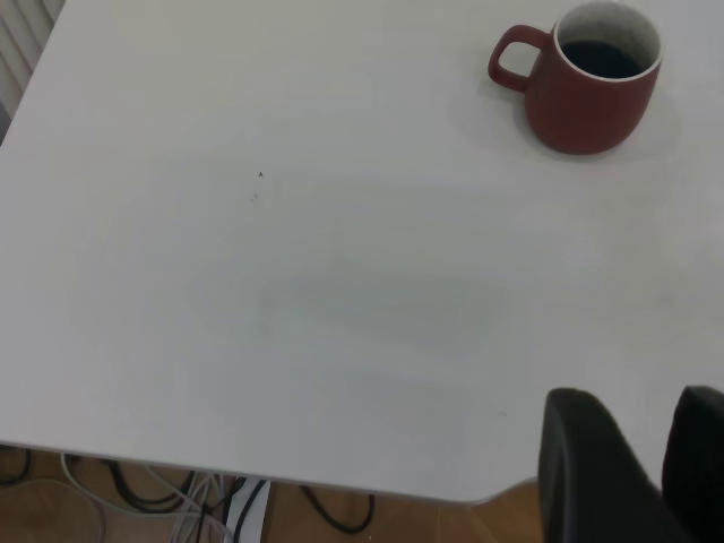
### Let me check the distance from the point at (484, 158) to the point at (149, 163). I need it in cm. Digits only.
27.5

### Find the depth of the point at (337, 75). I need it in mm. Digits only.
609

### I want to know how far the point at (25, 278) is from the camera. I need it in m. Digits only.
0.532

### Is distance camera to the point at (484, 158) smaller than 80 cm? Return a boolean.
true

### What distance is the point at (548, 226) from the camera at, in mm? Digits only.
546

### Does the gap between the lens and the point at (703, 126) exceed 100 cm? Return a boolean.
false

